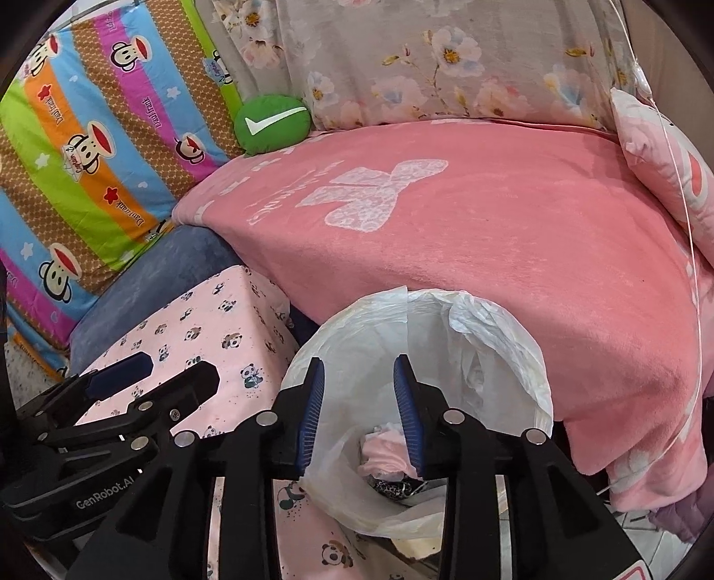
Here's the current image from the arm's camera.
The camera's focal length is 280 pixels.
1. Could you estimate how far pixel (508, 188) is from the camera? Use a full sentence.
From the viewpoint of this photo, pixel (508, 188) is 357 millimeters away.
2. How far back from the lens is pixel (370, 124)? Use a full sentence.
The camera is separated from pixel (370, 124) by 924 millimeters.
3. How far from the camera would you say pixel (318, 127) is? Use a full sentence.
The z-distance from the camera to pixel (318, 127) is 1047 millimeters.
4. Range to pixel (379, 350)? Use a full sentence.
The z-distance from the camera to pixel (379, 350) is 352 millimeters.
